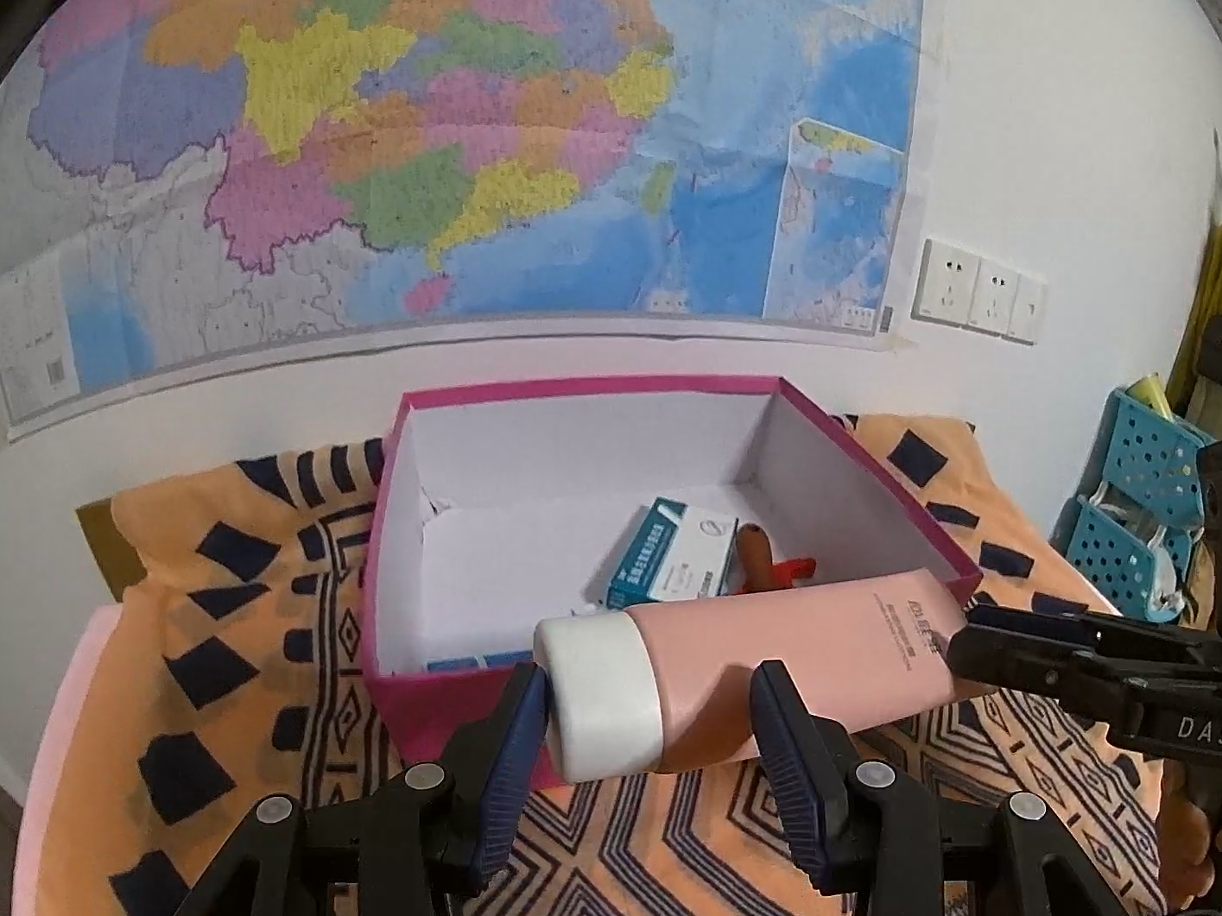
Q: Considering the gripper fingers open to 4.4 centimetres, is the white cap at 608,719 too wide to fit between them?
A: no
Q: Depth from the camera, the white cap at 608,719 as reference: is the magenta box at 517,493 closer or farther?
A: farther
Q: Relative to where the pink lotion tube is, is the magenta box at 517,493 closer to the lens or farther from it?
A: farther
